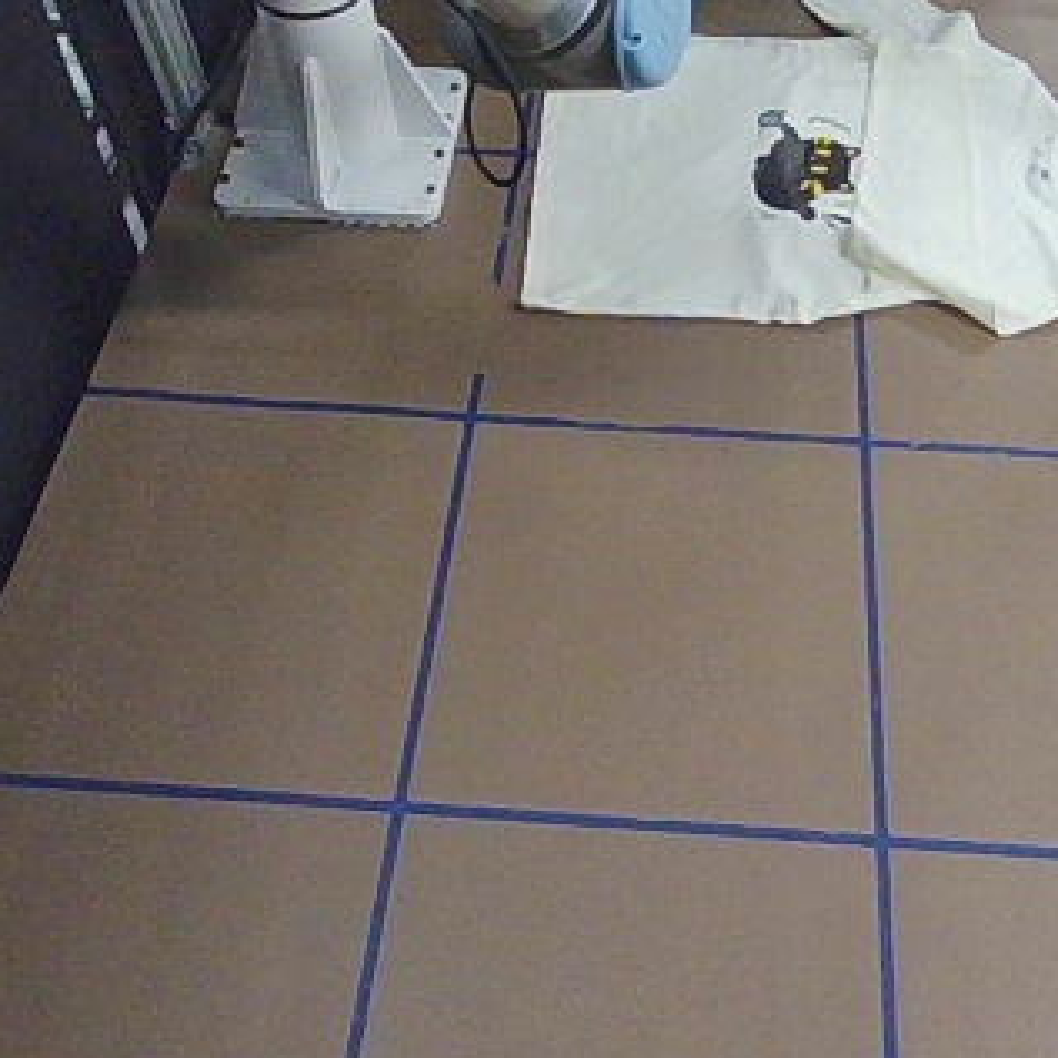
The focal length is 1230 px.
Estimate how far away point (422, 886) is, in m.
0.985
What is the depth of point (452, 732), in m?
1.059
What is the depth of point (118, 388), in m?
1.266
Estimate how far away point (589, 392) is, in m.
1.272
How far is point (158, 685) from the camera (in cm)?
108.5
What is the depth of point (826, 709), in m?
1.070
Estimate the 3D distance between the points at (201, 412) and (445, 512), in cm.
28.6
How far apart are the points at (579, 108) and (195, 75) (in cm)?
44.8
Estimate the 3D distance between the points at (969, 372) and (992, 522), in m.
0.185
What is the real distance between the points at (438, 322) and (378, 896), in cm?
60.5
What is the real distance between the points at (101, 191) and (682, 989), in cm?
104.5
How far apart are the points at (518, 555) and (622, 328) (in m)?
0.297
